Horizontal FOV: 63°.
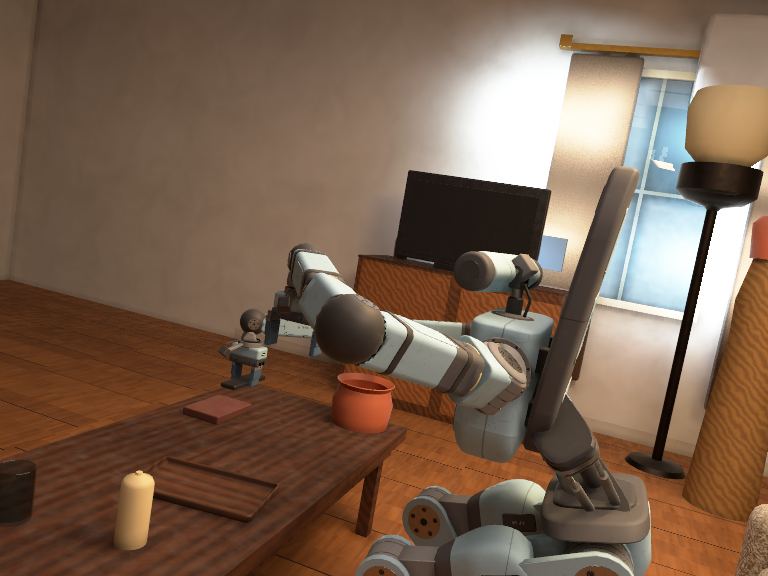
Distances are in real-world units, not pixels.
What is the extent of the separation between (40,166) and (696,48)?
18.968 feet

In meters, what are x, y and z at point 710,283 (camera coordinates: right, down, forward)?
(2.158, -0.030, 4.166)

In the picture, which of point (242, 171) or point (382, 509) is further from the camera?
point (242, 171)

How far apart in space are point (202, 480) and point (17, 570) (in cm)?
55.9

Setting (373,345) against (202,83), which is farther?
(202,83)

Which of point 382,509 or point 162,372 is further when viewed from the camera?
point 162,372

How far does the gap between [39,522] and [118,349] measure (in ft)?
10.717

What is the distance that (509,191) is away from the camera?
3.998 m

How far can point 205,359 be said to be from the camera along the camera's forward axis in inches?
182.05

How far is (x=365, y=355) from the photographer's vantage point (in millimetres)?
893

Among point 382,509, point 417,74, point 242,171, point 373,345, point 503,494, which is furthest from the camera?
point 242,171

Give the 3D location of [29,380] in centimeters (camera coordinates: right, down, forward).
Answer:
(-200.1, 52.2, 355.8)

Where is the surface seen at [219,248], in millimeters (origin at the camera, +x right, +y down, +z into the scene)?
(-1430, -343, 5479)

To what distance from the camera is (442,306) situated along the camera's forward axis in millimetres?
4047

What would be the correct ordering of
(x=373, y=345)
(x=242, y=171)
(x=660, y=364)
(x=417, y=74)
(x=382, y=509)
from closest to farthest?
(x=373, y=345), (x=382, y=509), (x=660, y=364), (x=417, y=74), (x=242, y=171)

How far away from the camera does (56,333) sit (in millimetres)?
4642

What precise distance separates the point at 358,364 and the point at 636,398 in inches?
154.51

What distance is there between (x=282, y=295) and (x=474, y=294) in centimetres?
280.3

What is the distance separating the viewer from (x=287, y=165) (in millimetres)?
5215

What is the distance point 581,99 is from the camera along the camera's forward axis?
4264 mm

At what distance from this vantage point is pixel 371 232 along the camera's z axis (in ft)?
16.346

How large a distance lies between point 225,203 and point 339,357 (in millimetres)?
4807

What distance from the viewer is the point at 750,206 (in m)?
3.990
